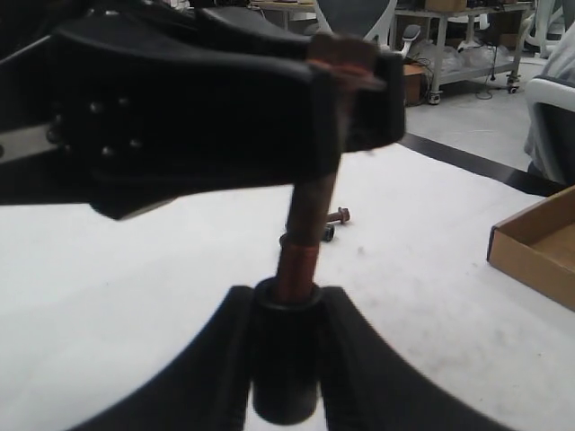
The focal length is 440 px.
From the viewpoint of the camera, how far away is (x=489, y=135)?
2.806 metres

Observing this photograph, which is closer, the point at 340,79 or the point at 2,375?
the point at 340,79

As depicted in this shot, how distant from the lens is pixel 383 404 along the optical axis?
0.066 meters

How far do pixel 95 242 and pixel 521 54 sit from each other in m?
4.102

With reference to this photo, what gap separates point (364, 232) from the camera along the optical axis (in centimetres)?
49.5

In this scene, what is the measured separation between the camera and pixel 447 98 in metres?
3.578

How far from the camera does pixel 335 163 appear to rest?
9.0cm

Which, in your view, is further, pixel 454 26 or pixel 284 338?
pixel 454 26

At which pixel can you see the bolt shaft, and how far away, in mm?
(305,243), 101 mm

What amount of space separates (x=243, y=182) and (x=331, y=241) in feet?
1.262

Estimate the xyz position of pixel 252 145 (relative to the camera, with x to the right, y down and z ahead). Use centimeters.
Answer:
(-0.8, -1.1, 9.7)

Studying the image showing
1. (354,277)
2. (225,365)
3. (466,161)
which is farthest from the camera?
(466,161)

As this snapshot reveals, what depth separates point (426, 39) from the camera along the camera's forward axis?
3.520 meters

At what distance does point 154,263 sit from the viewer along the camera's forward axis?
45.6cm

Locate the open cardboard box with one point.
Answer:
[539, 247]

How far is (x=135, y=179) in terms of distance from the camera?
4.64 inches

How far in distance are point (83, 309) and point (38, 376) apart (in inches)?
2.94

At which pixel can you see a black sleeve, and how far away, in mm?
(286,360), 103 mm

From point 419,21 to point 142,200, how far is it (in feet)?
12.408

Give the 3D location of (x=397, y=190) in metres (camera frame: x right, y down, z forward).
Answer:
(0.144, -0.006, 0.581)
